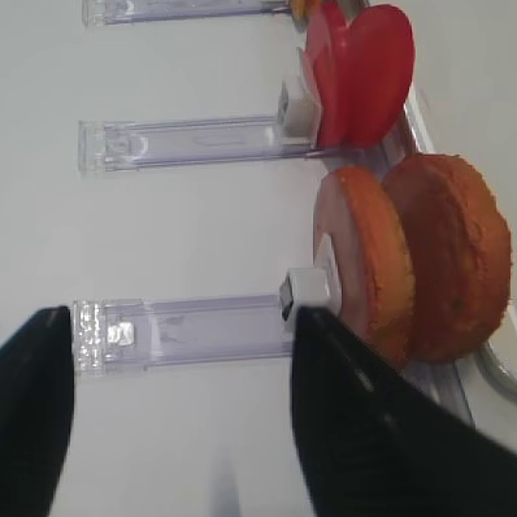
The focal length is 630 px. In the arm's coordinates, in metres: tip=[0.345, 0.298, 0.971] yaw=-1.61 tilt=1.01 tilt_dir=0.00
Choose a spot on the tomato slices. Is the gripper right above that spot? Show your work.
Tomato slices: pixel (361, 72)
Where the gripper would land: (209, 516)
Error right in the picture ≈ 0.091 m
Error up in the picture ≈ 0.203 m
Picture right, in the arm's axes = (cos(yaw), sin(yaw)) = (cos(-1.61), sin(-1.61)) = (-0.039, -0.999)
Picture up, in the arm's axes = (-sin(yaw), cos(yaw)) = (0.999, -0.039)
Move = error right * picture right + error up * picture up = 0.091 * (-0.039, -0.999) + 0.203 * (0.999, -0.039) = (0.199, -0.099) m
Target = tip + move = (0.345, 0.298) + (0.199, -0.099) = (0.544, 0.199) m
Distance to move = sqrt(0.199^2 + (-0.099)^2) = 0.222 m
Lined up (within 0.02 m)? 0.222 >= 0.02, so no
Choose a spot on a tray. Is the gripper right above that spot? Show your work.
Tray: pixel (515, 96)
Where the gripper would land: (209, 516)
Error right in the picture ≈ 0.208 m
Error up in the picture ≈ 0.242 m
Picture right, in the arm's axes = (cos(yaw), sin(yaw)) = (cos(-1.61), sin(-1.61)) = (-0.039, -0.999)
Picture up, in the arm's axes = (-sin(yaw), cos(yaw)) = (0.999, -0.039)
Move = error right * picture right + error up * picture up = 0.208 * (-0.039, -0.999) + 0.242 * (0.999, -0.039) = (0.234, -0.217) m
Target = tip + move = (0.345, 0.298) + (0.234, -0.217) = (0.579, 0.081) m
Distance to move = sqrt(0.234^2 + (-0.217)^2) = 0.319 m
Lined up (within 0.02 m)? 0.319 >= 0.02, so no
